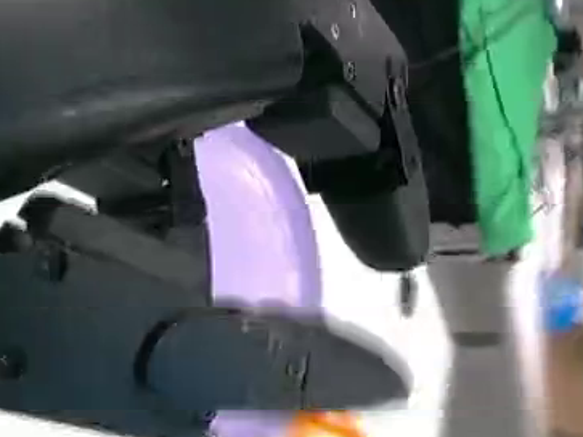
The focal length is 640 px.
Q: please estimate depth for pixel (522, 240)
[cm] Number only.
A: 93.2
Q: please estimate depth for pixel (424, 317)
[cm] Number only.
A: 80.4
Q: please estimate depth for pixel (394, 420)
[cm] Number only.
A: 67.9
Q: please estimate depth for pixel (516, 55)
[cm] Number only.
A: 93.6
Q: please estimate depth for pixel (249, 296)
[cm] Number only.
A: 43.0
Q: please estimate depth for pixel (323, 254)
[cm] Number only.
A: 55.1
